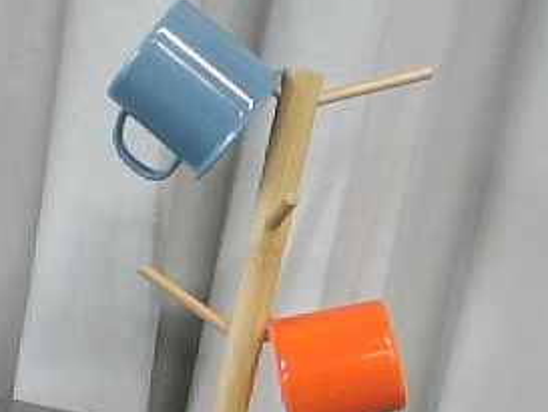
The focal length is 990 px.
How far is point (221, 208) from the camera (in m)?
0.734
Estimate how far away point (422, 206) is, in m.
0.702
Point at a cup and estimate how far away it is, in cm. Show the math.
Location: (193, 85)
Endpoints: (129, 61), (234, 142)
Span in pixels = sqrt((234 - 129)^2 + (142 - 61)^2) = 133 px
Physical span ≈ 6.7 cm
Depth = focal length * physical span / span in pixels = 990 * 6.7 / 133 = 49.9 cm
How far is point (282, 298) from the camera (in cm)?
69.8
